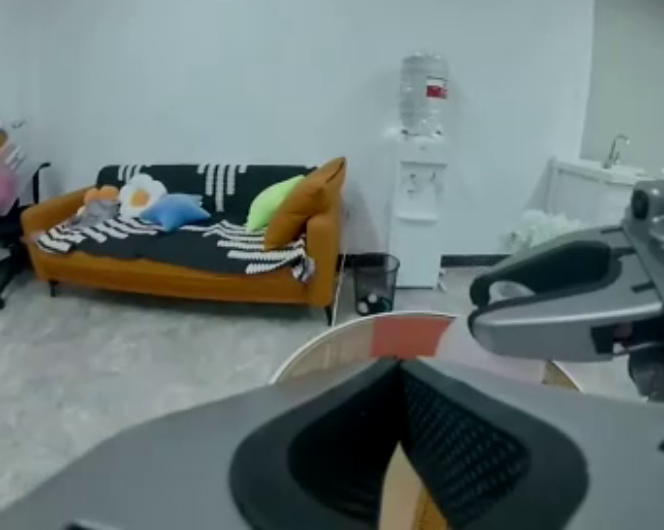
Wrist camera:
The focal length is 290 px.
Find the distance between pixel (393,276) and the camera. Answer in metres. About 1.468 metres
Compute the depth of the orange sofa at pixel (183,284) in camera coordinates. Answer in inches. About 50.0 inches
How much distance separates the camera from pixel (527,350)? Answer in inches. About 5.4 inches
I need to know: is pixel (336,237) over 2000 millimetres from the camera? Nope
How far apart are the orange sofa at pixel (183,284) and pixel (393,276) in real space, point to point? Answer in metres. About 0.973 metres
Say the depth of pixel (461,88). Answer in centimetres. About 139.9 centimetres
